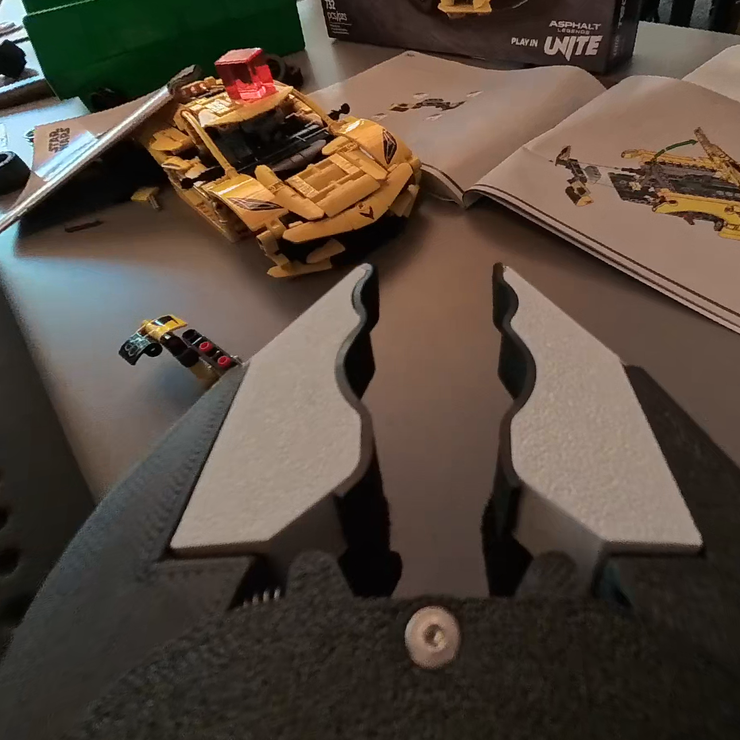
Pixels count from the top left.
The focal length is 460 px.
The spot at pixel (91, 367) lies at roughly 28.8 cm from the camera.
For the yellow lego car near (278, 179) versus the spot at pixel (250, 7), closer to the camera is the yellow lego car near (278, 179).
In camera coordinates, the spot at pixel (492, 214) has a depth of 29.1 cm.
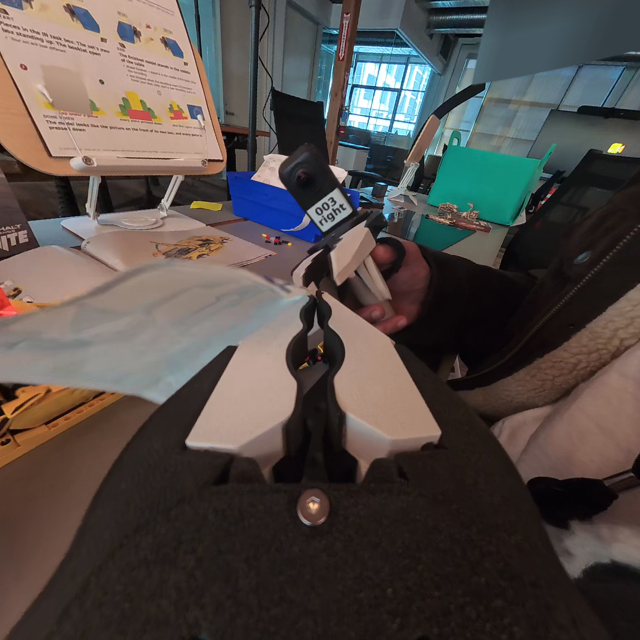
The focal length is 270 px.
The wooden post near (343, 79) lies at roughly 375.1 cm from the camera.
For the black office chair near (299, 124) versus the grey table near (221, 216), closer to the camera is the grey table.
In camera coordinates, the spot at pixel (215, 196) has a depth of 316.2 cm.
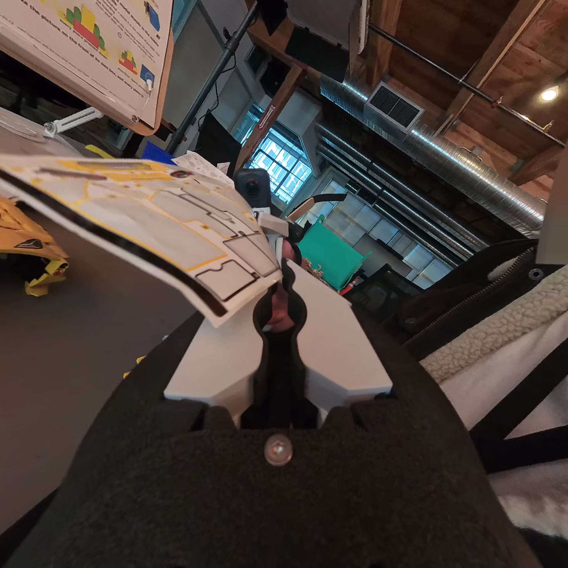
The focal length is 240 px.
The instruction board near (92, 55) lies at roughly 37.6 cm from the camera.
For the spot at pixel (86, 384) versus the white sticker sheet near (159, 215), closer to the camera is the white sticker sheet near (159, 215).
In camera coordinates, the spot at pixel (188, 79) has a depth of 393.4 cm.
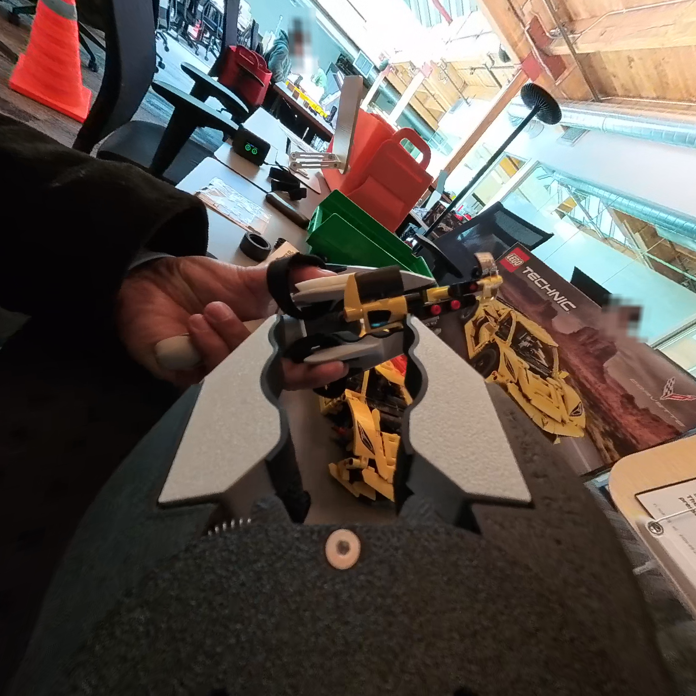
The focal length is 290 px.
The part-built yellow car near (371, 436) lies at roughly 26.6 cm from the camera.
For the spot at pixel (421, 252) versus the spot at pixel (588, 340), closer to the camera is the spot at pixel (588, 340).
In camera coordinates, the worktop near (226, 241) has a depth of 42.6 cm.
